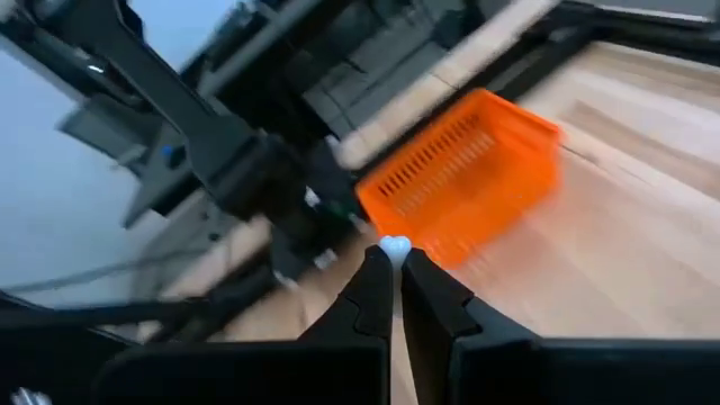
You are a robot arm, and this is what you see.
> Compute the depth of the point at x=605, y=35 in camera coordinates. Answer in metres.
0.361
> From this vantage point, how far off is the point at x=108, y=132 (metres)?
2.256
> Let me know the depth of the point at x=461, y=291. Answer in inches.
3.0
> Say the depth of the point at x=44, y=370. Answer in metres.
0.422
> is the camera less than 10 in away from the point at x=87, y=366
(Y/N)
N
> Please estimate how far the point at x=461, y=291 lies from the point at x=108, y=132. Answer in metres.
2.763
